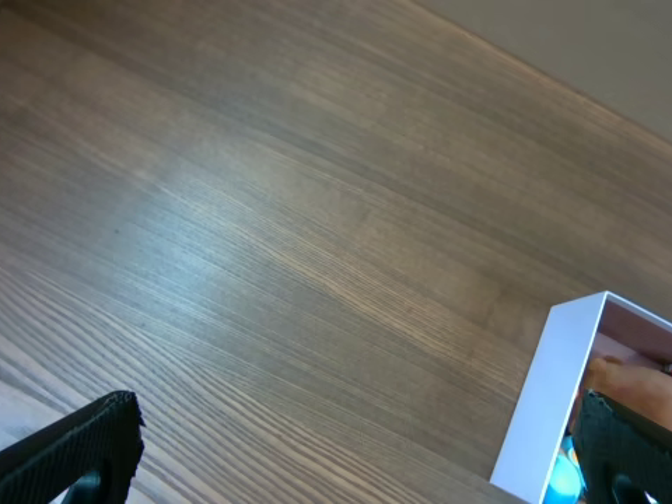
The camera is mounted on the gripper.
(1) between point (223, 431) and point (371, 216) which is further from camera
Solution: point (371, 216)
(2) please estimate depth for point (38, 339)
[mm]
Solution: 427
(3) How much distance separates the camera from point (56, 315) in mm?
Solution: 434
(4) What's the 3D distance point (223, 431) to point (67, 144) in mm?
Solution: 332
(5) How far apart, point to point, are point (116, 336) and point (38, 339) in mm?
Solution: 68
